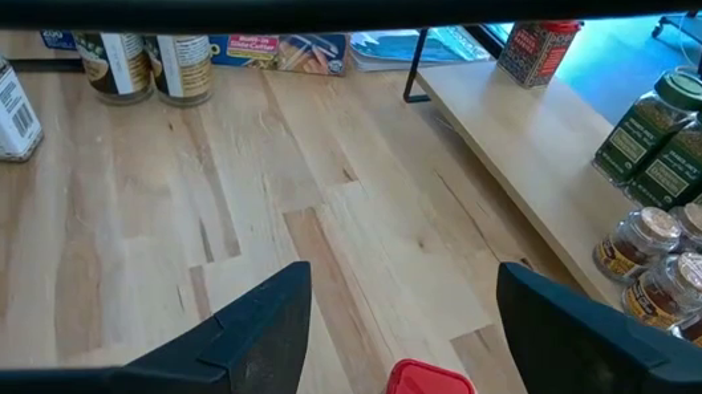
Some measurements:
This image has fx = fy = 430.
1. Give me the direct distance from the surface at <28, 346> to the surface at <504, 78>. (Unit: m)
0.537 metres
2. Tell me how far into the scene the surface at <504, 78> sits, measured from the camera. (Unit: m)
0.533 metres
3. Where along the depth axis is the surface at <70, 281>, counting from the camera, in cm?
32.3 centimetres
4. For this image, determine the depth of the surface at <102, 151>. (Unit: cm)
41.3 centimetres
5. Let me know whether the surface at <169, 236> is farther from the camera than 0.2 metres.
Yes
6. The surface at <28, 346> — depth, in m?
0.288 metres
